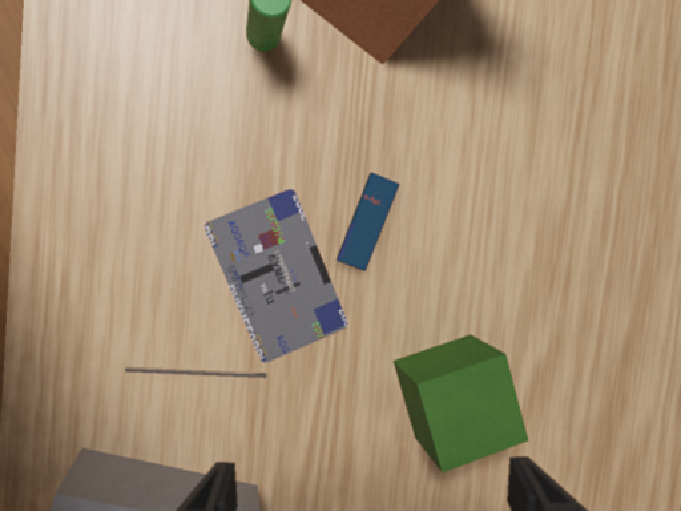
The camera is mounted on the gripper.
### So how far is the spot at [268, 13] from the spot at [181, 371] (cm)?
19 cm

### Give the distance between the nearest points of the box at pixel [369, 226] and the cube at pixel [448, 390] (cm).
6 cm

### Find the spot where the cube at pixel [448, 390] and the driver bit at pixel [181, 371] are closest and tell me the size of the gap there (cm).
7 cm

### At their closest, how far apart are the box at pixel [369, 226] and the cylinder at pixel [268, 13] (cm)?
9 cm

